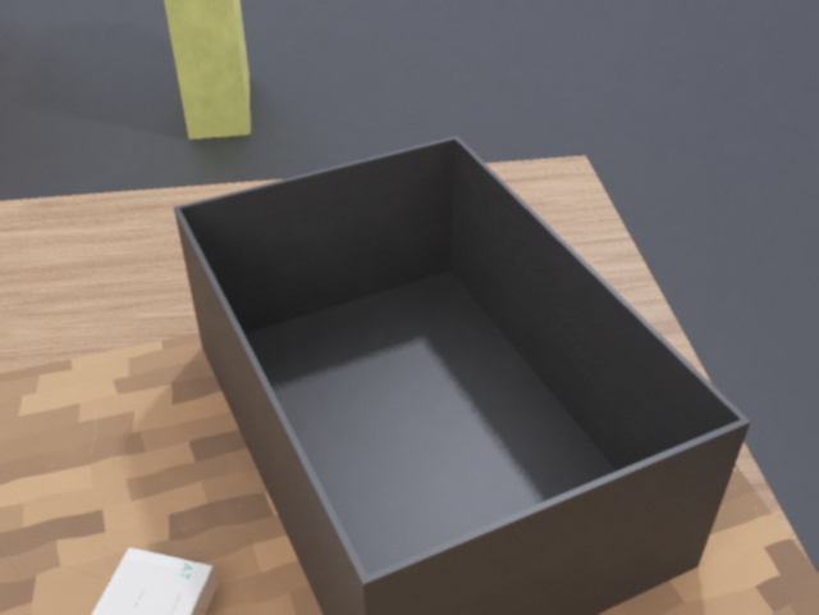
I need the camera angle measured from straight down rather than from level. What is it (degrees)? 49 degrees
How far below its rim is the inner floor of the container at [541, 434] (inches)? 5.8 inches
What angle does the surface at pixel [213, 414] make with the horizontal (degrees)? 0 degrees
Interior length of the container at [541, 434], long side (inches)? 14.3 inches
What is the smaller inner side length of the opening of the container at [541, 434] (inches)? 9.6 inches
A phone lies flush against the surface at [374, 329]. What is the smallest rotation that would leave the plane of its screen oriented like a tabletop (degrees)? 0 degrees
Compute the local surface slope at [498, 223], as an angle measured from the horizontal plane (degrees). 90 degrees
